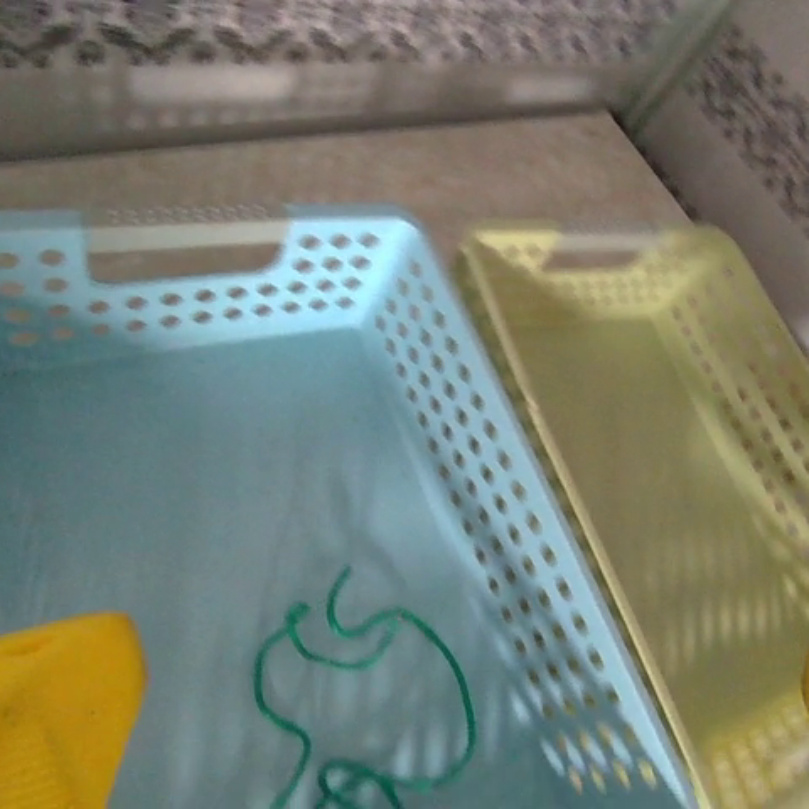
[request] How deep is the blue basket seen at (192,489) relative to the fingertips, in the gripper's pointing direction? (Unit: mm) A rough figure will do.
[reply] Looking down the gripper's axis, the fingertips are behind the blue basket seen at (192,489) by 179 mm.
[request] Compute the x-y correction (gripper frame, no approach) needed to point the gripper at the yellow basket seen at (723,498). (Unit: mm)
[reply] To line the gripper up with the yellow basket seen at (723,498) in its own frame, it should move 164 mm to the right and 169 mm down.
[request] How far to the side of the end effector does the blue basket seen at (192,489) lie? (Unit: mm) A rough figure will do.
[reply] The lateral shift required before the jaws line up with the blue basket seen at (192,489) is 124 mm to the left.
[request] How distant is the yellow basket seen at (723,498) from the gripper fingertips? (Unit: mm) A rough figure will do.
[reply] Measured at the fingertips, my distance to the yellow basket seen at (723,498) is 378 mm.
